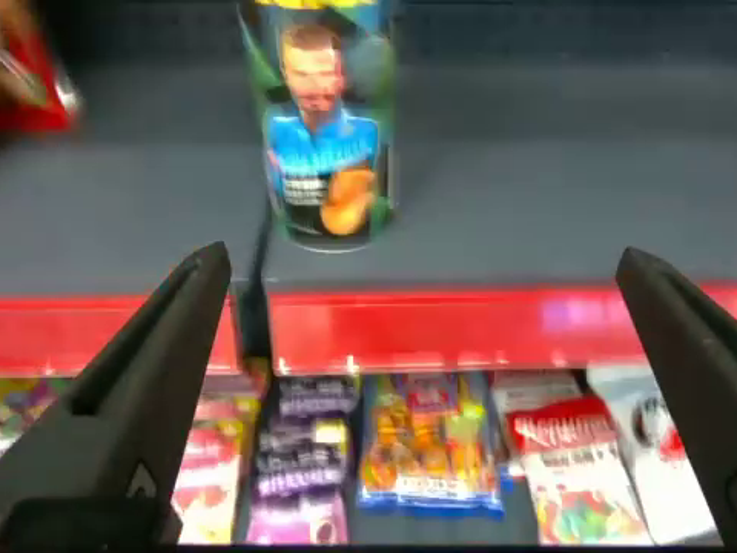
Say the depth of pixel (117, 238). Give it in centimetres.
27.8
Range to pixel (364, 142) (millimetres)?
228
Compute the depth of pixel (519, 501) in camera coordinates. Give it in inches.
22.3
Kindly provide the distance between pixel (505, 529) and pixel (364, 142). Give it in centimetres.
49.3
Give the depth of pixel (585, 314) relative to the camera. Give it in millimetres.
242
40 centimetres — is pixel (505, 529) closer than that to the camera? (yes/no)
no
